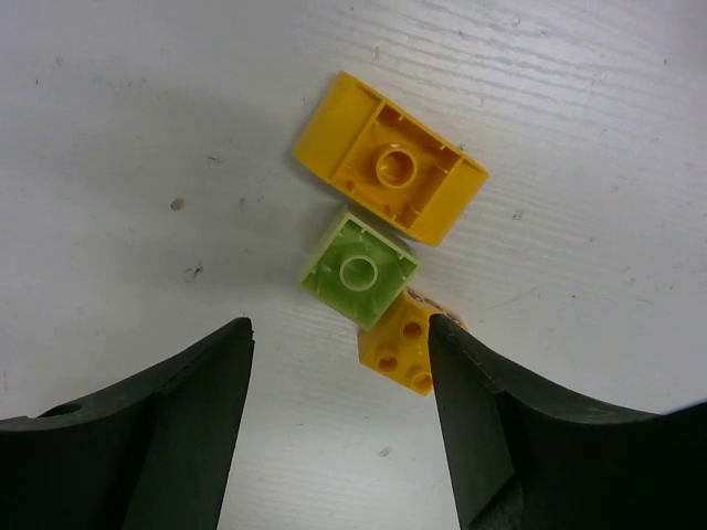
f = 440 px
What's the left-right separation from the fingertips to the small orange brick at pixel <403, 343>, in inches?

Around 0.9 in to the right.

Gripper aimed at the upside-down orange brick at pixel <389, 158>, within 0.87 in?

Nope.

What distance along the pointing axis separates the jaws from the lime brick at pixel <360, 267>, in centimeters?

Roughly 1.8 cm ahead of the tips.

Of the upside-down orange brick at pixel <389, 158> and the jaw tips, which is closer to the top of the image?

The upside-down orange brick at pixel <389, 158> is closer to the top edge than the jaw tips.

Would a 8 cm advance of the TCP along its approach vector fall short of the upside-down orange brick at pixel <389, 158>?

Nope.

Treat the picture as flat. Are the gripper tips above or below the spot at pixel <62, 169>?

In the picture, the gripper tips are below the spot at pixel <62, 169>.

